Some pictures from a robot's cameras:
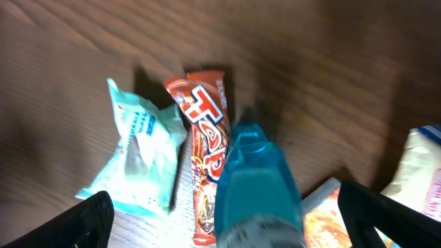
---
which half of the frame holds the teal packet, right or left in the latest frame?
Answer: left
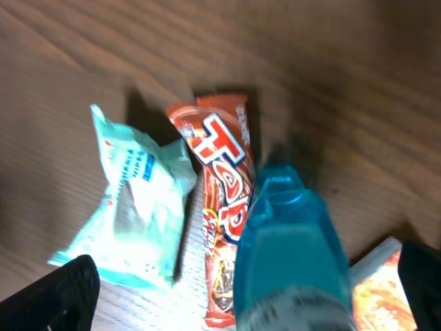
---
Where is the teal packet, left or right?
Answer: left
